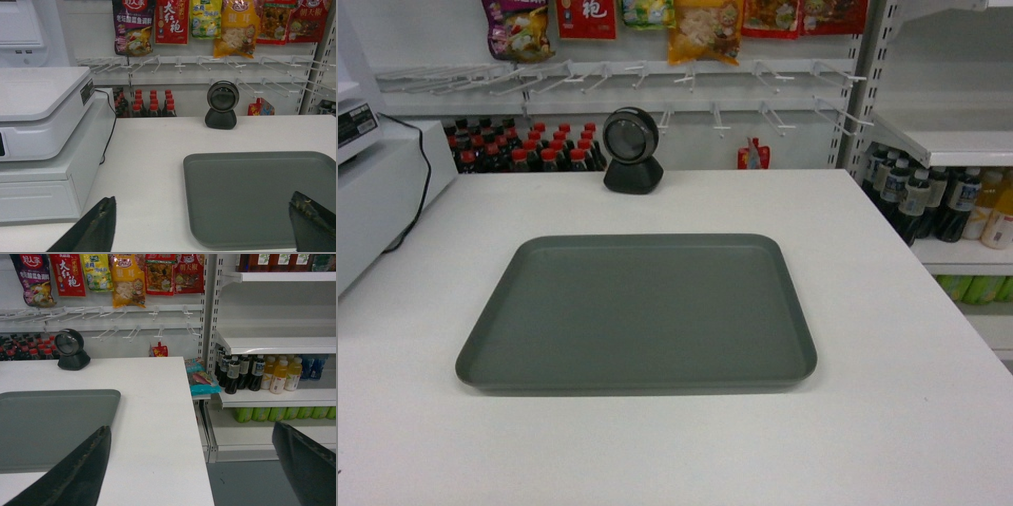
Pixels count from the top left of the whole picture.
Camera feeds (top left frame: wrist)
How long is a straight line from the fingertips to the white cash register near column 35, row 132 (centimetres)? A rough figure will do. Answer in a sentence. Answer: Measured at the fingertips, my distance to the white cash register near column 35, row 132 is 31 centimetres.
